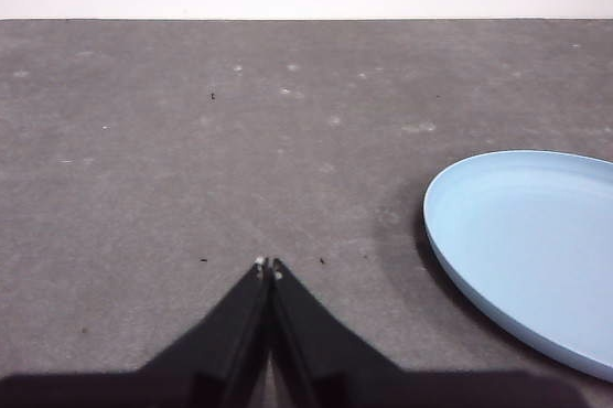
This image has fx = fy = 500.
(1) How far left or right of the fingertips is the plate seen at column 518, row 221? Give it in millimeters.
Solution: 168 millimeters to the right
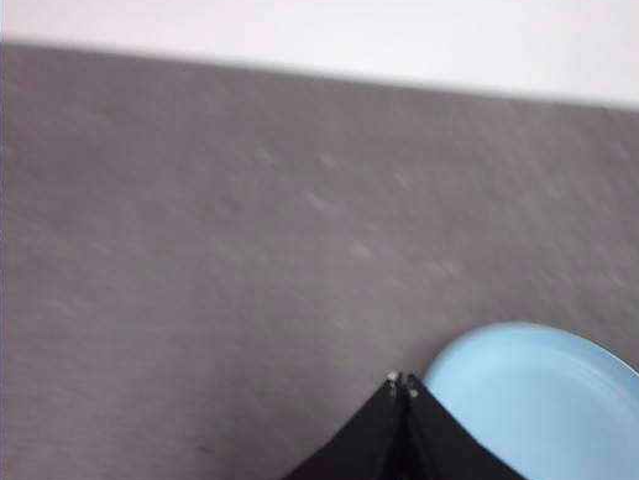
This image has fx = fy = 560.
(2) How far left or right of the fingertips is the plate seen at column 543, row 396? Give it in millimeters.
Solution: 109 millimeters to the right
